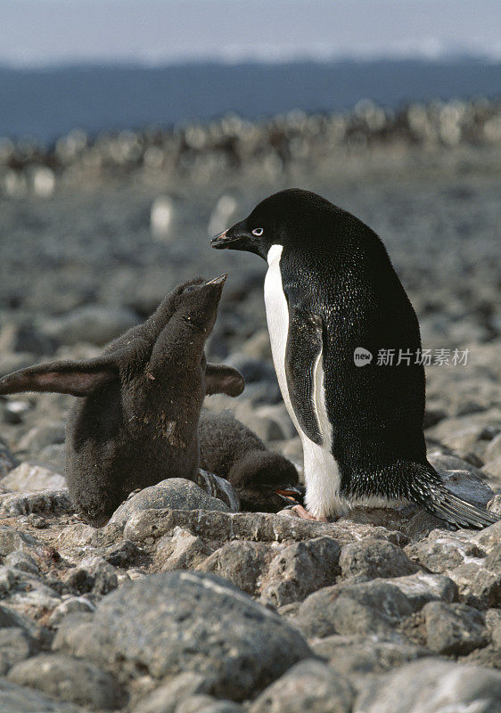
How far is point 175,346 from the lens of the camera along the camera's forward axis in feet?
21.9

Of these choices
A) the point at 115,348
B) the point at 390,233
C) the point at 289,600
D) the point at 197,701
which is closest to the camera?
the point at 197,701

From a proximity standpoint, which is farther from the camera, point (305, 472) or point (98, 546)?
point (305, 472)

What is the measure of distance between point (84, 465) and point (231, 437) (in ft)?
5.17

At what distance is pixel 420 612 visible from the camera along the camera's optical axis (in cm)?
469

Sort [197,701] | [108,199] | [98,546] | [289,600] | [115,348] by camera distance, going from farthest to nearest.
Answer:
1. [108,199]
2. [115,348]
3. [98,546]
4. [289,600]
5. [197,701]

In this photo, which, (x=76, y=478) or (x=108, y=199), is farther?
(x=108, y=199)

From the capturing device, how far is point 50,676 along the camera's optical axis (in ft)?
12.6

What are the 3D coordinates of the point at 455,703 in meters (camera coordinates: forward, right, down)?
(3.26, 0.39, 0.66)

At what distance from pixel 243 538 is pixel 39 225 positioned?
36.8 metres

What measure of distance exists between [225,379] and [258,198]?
41.1 metres

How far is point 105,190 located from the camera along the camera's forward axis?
6125 cm

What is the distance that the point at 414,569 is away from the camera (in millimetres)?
5336

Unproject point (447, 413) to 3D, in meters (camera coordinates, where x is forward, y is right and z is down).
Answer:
(11.77, 1.35, 0.39)

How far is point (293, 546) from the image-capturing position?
5215 millimetres

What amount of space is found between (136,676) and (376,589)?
101cm

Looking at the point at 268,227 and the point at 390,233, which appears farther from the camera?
the point at 390,233

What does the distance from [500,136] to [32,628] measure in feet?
204

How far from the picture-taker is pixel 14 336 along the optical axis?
53.9ft

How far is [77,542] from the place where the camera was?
20.0 feet

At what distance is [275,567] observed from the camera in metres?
5.18

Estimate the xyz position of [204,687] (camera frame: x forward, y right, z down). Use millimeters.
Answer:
(3686, -99, 711)

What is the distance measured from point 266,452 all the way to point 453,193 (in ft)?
127
